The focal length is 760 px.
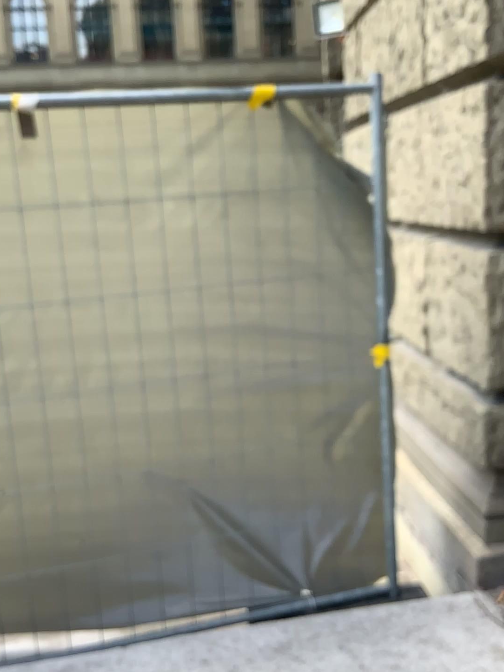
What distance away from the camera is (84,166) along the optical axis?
7.95 ft

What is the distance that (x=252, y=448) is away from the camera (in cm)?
290

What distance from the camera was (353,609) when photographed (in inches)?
98.7

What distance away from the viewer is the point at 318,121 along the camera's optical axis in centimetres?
252

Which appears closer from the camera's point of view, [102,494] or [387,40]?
[102,494]

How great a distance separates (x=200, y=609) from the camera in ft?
9.06

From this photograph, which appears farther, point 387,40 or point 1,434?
point 387,40

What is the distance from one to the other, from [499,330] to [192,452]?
121cm

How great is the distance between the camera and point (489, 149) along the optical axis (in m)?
2.34

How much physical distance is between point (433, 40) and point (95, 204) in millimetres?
1287

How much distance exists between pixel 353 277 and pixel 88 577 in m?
1.51

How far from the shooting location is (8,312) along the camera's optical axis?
2610mm

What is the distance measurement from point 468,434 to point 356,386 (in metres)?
0.42

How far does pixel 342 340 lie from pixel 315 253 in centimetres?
33

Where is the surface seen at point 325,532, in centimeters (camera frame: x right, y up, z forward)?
(28, -74, 288)

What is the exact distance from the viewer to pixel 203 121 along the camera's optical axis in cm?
242

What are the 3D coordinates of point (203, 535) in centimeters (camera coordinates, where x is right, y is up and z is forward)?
(-18, -75, 283)

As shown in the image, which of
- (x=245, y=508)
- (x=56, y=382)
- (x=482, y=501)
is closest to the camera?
(x=482, y=501)

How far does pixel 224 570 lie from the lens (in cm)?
282

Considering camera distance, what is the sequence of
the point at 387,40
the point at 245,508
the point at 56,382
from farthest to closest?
the point at 387,40 > the point at 245,508 > the point at 56,382

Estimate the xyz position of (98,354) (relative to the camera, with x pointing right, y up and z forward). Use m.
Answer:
(-0.56, -0.07, 2.74)

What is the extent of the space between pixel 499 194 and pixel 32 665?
6.68 feet

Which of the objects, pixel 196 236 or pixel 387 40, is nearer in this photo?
pixel 196 236
